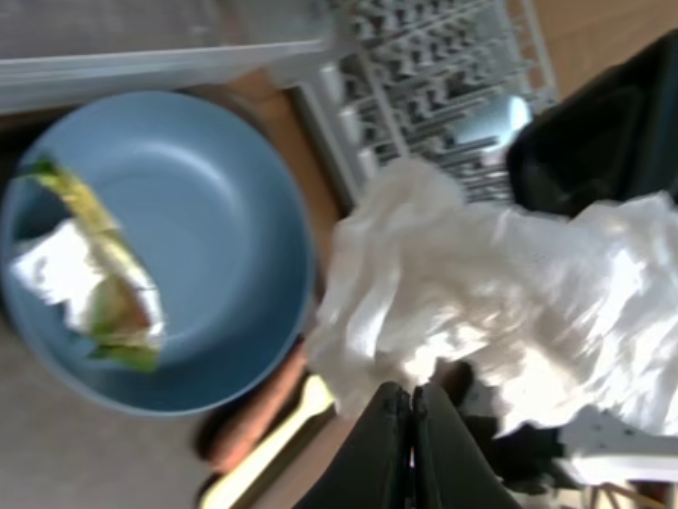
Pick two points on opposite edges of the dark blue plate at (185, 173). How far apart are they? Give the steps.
True size ≈ 19.4 cm
Edge pixels: (118, 97), (190, 411)
Size in pixels = sqrt((190 - 118)^2 + (411 - 97)^2) = 322 px
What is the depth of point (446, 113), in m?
0.673
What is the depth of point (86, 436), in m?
0.292
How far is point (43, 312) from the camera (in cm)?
26.7
